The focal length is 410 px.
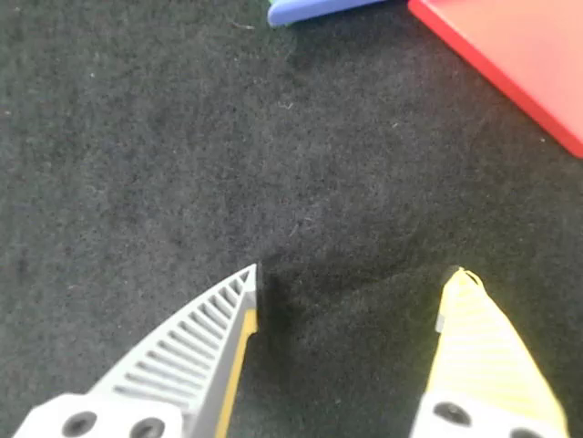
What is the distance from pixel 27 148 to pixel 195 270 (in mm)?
64

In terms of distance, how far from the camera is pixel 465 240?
4.86 inches

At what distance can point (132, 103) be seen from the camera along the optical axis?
12.8 centimetres

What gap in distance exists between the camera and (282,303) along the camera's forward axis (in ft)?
0.414

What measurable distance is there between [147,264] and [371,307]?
7.0 cm

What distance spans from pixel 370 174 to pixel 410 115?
0.83 inches

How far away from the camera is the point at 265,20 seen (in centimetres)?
12.5

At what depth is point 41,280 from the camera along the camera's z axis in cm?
12.9

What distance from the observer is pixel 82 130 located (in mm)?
129

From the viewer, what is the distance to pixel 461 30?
11.4 cm

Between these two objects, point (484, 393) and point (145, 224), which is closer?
point (484, 393)

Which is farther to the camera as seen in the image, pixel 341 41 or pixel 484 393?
pixel 341 41

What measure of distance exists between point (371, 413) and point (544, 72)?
0.356 feet

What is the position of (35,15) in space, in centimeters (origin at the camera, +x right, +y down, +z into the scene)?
(-7.8, -6.2, 13.0)

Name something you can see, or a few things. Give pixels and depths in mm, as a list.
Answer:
- red triangle [518, 55]: 113 mm

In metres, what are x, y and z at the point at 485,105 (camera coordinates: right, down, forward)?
(0.060, -0.032, 0.122)

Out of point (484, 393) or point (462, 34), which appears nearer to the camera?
point (484, 393)

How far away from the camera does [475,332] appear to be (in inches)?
3.85
